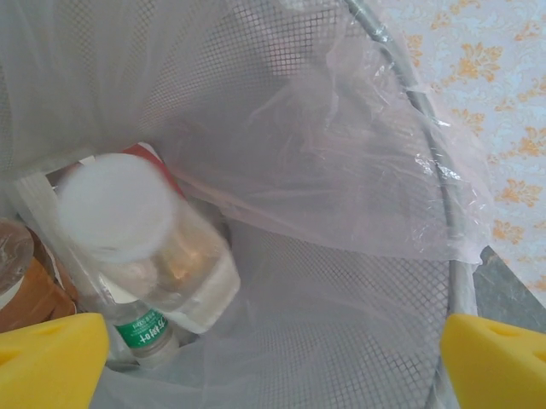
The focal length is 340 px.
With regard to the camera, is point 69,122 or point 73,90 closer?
point 73,90

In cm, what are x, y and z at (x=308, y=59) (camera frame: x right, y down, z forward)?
(2.1, -7.8, 17.8)

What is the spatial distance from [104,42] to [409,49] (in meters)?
0.417

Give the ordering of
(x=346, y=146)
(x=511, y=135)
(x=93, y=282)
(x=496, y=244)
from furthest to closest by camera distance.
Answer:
(x=496, y=244), (x=511, y=135), (x=93, y=282), (x=346, y=146)

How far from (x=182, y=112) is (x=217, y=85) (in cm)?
5.2

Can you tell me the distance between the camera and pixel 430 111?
158 mm

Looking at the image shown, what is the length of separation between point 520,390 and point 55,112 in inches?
10.61

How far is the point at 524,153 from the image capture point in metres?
0.469

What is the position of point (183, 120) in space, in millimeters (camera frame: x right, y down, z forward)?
(-70, -70, 277)

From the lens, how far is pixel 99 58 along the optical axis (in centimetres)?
20.1

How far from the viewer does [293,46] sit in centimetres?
18.0

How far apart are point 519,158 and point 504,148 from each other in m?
0.024

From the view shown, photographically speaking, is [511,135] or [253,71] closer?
[253,71]

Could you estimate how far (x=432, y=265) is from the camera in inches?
6.27

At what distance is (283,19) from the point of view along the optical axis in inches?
6.82

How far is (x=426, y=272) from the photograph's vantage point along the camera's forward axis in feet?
0.526

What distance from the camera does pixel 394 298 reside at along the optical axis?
168 millimetres
